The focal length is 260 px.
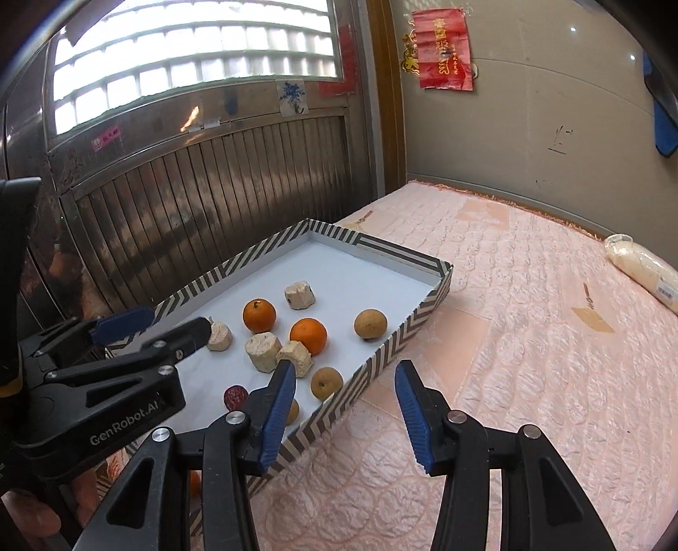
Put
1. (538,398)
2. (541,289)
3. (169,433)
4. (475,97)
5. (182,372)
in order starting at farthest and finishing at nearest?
(475,97)
(541,289)
(182,372)
(538,398)
(169,433)

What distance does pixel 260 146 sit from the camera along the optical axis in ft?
1.346

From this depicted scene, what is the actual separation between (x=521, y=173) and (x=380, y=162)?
1.351 ft

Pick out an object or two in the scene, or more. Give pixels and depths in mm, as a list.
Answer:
- pink quilted cover (529, 339): 205 mm

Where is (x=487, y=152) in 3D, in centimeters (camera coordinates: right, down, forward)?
(41.0, -41.0, 55.4)

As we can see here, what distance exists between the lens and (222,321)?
0.267 m

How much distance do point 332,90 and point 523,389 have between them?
657 mm

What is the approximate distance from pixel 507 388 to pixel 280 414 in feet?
0.591

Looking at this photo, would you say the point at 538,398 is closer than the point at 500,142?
Yes

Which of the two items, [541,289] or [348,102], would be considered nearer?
[541,289]

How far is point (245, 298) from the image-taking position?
0.293 m

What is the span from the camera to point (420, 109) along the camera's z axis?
0.597m

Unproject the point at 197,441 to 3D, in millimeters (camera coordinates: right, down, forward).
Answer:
(-44, 44, 63)

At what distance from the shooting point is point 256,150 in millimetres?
407

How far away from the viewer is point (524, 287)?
0.862 feet

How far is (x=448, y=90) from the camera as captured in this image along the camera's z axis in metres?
0.505

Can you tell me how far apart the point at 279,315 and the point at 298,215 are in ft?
1.167

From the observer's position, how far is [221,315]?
27.4 cm
